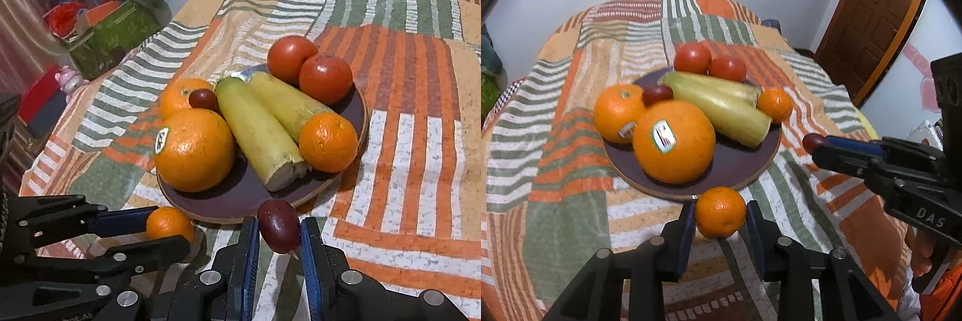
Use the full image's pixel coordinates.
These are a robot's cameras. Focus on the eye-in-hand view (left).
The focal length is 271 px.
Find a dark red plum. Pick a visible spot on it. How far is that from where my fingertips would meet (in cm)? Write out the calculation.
Where the fingertips would meet: at (278, 235), depth ≈ 12.9 cm
Dark red plum: at (279, 226), depth ≈ 11.4 cm
Forward = object depth − fingertip depth = 11.4 − 12.9 = -1.5 cm
Right of the fingertips ≈ 0.0 cm
Down from the fingertips ≈ -0.9 cm
Straight-line distance = √(forward² + right² + down²) = √((-1.5)² + 0.0² + (-0.9)²) = 1.7 cm
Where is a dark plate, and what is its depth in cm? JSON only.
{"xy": [354, 107], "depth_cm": 21.0}
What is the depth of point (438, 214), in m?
0.153
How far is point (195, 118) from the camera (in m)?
0.193
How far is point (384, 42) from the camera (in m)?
0.280
